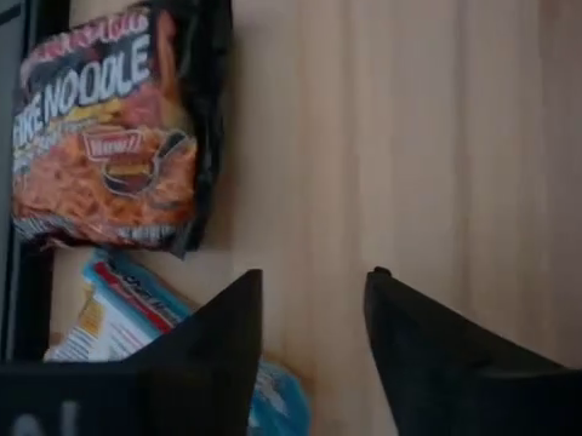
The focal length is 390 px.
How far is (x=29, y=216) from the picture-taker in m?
0.186

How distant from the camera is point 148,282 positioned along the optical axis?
0.171 m

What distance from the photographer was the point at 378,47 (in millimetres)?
146

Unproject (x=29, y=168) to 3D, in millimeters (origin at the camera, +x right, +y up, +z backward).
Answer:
(-125, 23, -184)

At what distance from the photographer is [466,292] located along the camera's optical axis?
123 mm

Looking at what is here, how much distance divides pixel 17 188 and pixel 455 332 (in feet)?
0.681

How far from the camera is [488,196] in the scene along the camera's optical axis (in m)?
0.123

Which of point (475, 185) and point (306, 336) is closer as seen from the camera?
point (475, 185)

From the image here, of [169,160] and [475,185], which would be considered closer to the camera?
[475,185]

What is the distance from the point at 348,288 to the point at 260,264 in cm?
3.9

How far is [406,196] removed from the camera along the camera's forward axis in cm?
13.5

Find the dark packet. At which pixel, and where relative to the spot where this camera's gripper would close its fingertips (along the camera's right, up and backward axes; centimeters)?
[113, 133], offset (-8.2, 5.5, -5.1)

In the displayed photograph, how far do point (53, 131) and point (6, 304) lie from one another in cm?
11.3

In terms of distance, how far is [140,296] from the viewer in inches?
6.29

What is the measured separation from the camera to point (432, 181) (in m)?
0.132

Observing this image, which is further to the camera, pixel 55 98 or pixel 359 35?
pixel 55 98

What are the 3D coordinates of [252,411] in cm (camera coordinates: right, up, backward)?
(-1.2, -6.2, -12.4)
